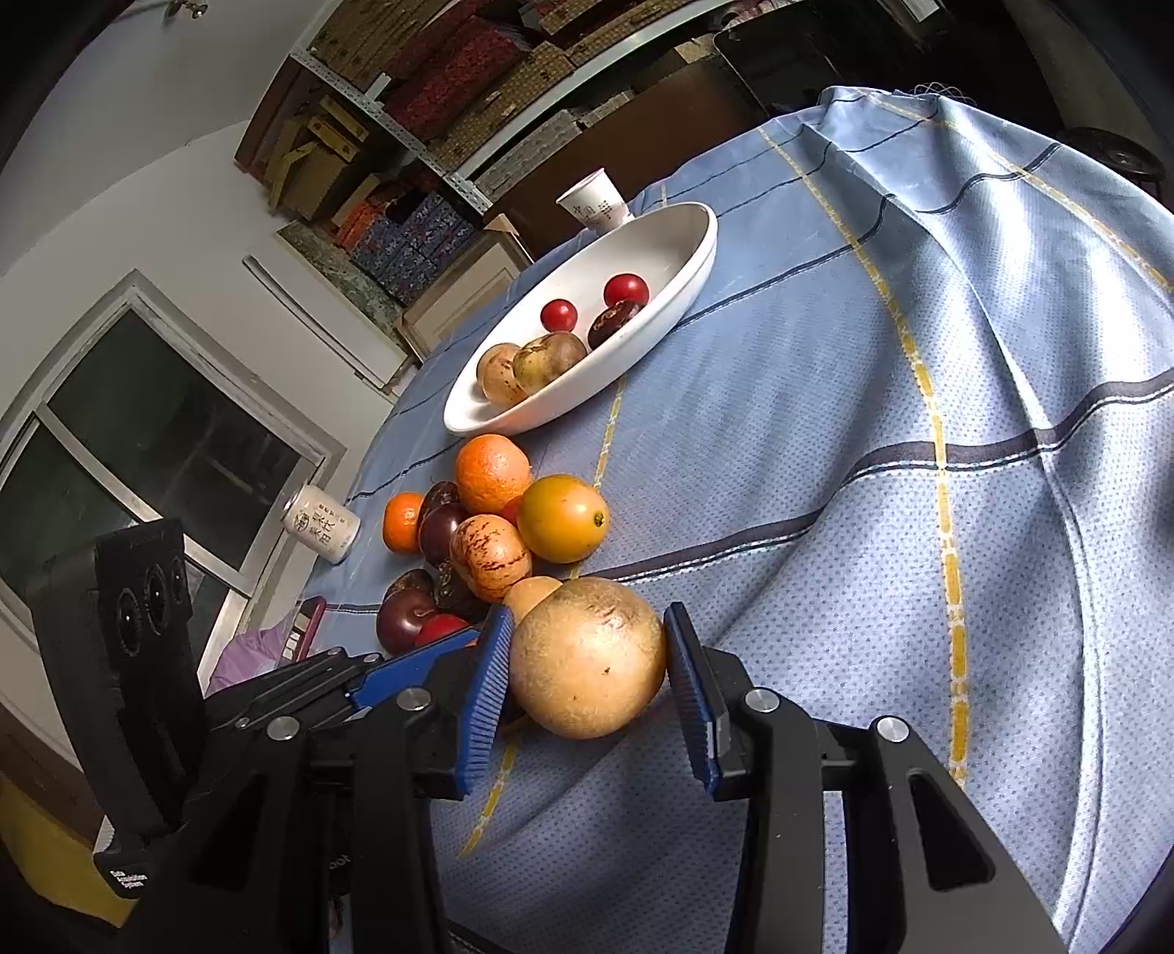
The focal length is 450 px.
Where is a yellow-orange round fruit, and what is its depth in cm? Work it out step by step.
Position in the image: (564, 518)
Edges: (525, 491), (597, 545)
Apparent size = √((597 - 525)² + (545 - 491)²) = 90 px
Physical size ≈ 3.8 cm
Distance = focal length · physical size / apparent size = 450 · 3.8 / 90 = 19.0 cm
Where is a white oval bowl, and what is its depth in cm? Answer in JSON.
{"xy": [670, 246], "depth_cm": 32.4}
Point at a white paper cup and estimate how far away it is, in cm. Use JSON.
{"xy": [593, 200], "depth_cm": 45.3}
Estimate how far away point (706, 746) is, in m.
0.070
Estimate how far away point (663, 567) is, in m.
0.166
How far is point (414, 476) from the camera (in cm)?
44.0
